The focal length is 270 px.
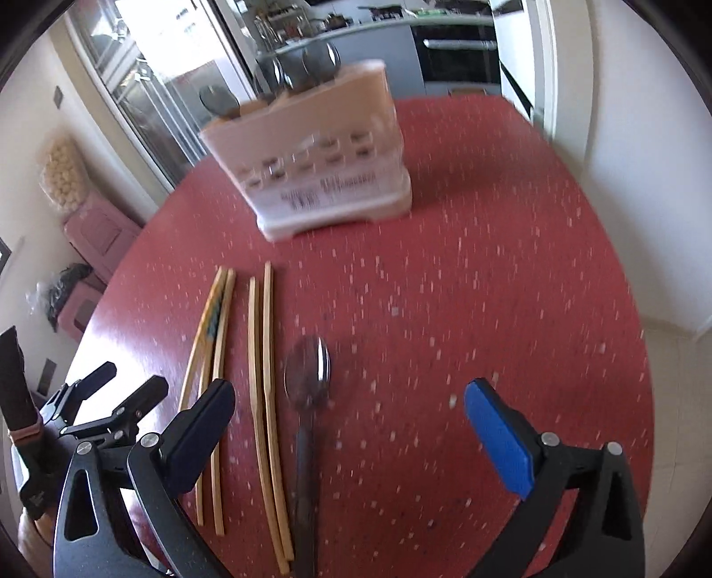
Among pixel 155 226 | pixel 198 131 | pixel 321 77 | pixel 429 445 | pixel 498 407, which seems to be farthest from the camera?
pixel 198 131

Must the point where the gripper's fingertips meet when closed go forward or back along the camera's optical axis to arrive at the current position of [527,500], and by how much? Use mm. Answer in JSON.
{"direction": "back", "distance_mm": 88}

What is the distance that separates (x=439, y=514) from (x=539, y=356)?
10.8 cm

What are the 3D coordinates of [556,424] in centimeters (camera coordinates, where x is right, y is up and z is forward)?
(11.8, -6.8, 11.0)

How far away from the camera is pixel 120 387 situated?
0.741 ft

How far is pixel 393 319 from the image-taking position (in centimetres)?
17.9

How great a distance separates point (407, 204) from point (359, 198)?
0.043m

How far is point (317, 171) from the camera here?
0.198 meters

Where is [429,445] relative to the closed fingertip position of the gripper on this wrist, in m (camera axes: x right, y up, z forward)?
(0.043, -0.041, 0.001)

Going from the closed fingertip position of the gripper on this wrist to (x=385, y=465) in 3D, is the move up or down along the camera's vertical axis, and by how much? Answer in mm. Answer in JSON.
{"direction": "down", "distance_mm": 52}

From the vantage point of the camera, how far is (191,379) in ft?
0.626

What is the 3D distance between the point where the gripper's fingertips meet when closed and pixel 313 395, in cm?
3.4

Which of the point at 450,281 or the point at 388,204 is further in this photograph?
the point at 388,204

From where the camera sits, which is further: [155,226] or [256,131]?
[155,226]

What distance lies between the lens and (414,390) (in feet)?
0.493

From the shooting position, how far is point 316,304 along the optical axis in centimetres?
20.4

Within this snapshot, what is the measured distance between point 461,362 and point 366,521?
0.356ft

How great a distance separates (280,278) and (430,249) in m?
0.127

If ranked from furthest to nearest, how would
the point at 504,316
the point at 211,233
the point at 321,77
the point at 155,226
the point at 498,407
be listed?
the point at 155,226 > the point at 211,233 > the point at 321,77 > the point at 504,316 > the point at 498,407

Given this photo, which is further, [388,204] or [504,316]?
[388,204]

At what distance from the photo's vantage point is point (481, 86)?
1.185 metres

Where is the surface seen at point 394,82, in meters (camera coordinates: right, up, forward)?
(0.309, 1.508, 1.397)

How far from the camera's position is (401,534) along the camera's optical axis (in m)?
0.105

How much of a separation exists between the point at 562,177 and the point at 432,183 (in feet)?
0.500

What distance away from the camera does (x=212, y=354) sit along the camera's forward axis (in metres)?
0.205

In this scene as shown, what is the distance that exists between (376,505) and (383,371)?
0.268ft

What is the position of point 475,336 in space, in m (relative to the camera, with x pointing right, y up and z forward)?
(0.078, -0.020, 0.156)
